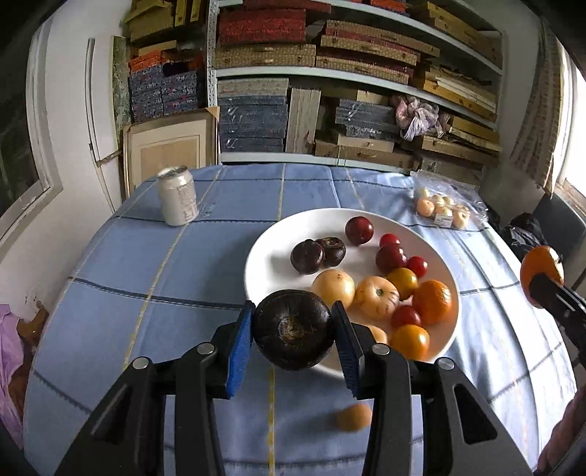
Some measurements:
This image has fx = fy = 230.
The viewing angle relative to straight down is 51°.
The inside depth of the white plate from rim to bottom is 0.032 m.
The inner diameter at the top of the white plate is 0.246 m.
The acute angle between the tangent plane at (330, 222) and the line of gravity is 50°.
